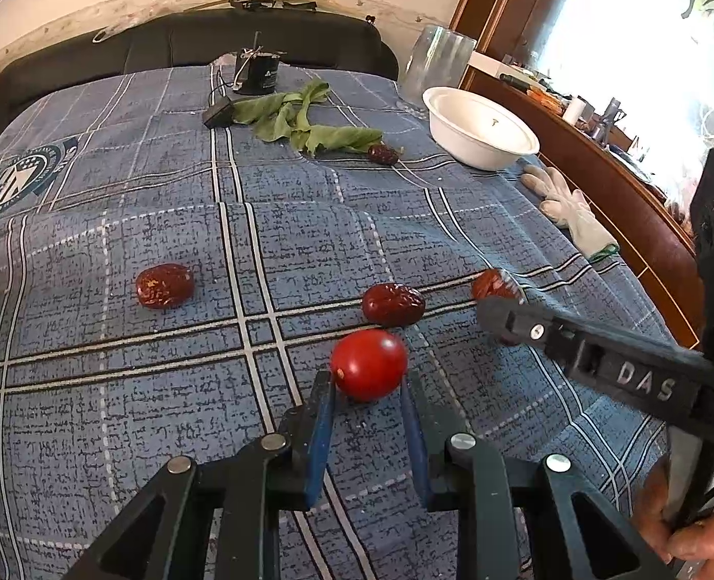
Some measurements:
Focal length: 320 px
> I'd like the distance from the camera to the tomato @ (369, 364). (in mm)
Close to 111 millimeters.
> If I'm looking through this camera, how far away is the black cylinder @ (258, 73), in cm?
Looks like 31 centimeters.
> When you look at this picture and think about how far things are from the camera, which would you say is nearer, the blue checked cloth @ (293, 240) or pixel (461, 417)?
I'd say pixel (461, 417).
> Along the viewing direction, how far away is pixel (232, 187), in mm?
Approximately 187 millimeters.
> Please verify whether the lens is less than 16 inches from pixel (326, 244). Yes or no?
Yes.
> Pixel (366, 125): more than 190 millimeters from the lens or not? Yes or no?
Yes.
